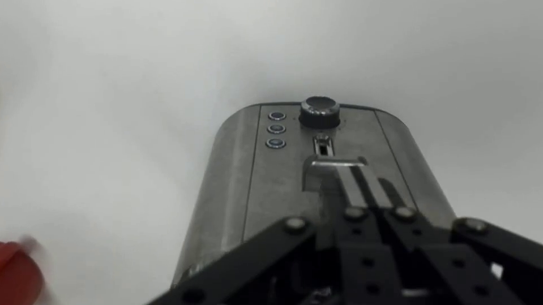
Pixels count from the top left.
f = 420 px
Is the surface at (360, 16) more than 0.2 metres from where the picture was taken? yes
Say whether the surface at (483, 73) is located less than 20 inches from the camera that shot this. yes
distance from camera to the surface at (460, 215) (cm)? 35.9 centimetres
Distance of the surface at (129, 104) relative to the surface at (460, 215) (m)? 0.294 metres
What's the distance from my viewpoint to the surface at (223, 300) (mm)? 92 millimetres
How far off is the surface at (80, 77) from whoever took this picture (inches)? 12.9 inches
